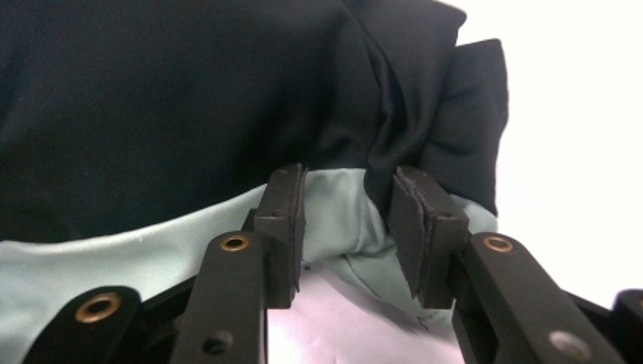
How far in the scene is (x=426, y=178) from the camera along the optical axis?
95 mm

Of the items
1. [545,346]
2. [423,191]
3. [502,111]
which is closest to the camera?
[545,346]

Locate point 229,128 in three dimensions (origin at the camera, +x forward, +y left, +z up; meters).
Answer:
(0.110, 0.030, 0.018)

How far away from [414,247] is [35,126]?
116 millimetres

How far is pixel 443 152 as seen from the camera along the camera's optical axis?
0.368ft

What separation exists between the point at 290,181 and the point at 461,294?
0.173ft

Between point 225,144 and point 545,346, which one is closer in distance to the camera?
point 545,346

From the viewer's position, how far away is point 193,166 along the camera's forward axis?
11.4 cm

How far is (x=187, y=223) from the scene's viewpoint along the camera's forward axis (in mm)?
115

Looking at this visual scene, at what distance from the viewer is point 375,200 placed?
0.356 feet

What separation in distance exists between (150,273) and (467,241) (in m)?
0.109

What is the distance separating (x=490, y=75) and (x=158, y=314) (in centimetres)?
11.1

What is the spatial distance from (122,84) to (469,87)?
0.356ft

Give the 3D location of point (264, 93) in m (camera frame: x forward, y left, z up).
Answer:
(0.105, 0.018, 0.028)

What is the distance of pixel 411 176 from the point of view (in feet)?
0.313

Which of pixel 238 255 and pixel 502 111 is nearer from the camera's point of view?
pixel 238 255

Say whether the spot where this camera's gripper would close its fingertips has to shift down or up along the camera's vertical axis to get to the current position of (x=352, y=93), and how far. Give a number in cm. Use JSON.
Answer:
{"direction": "up", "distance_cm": 3.6}

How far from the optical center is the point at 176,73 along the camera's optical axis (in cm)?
10.2

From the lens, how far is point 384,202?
0.350 feet

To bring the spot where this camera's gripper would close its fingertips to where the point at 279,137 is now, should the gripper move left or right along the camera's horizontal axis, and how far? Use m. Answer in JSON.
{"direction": "left", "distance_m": 0.023}

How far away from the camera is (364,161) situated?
11.5 centimetres

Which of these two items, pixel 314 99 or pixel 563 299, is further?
pixel 314 99

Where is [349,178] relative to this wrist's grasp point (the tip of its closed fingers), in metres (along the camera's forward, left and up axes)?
(0.002, -0.001, 0.008)

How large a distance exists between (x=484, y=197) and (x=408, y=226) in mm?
36

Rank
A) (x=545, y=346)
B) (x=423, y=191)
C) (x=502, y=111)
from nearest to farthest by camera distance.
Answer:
(x=545, y=346) → (x=423, y=191) → (x=502, y=111)

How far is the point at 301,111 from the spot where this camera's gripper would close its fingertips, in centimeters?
3.4

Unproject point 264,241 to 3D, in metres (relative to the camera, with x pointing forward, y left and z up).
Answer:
(0.076, 0.013, -0.014)
